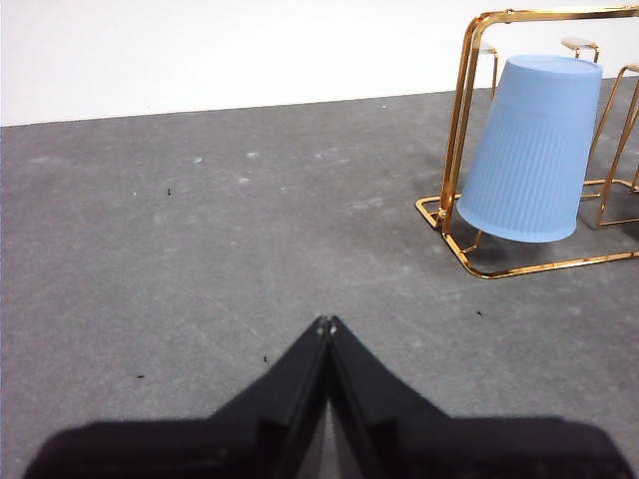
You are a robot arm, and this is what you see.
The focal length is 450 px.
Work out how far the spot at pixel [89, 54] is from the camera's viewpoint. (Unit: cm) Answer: roughly 63.6 centimeters
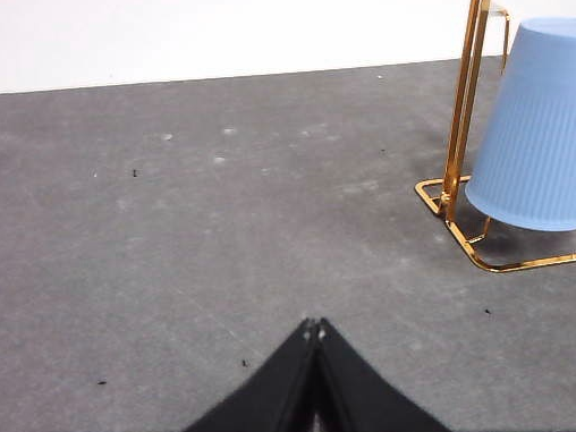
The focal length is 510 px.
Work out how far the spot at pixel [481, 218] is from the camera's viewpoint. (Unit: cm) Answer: roughly 39.2 centimeters
